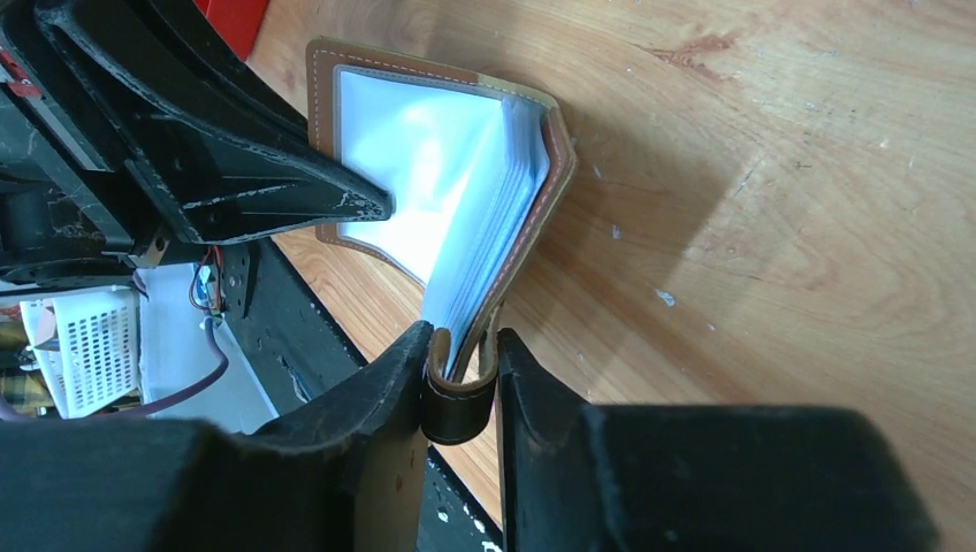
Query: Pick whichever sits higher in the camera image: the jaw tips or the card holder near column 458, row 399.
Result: In the camera image, the jaw tips appear higher than the card holder near column 458, row 399.
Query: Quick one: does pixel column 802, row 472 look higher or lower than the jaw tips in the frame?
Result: In the frame, pixel column 802, row 472 appears lower than the jaw tips.
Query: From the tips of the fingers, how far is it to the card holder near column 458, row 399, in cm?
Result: From the fingertips, the distance to the card holder near column 458, row 399 comes to 4.1 centimeters.
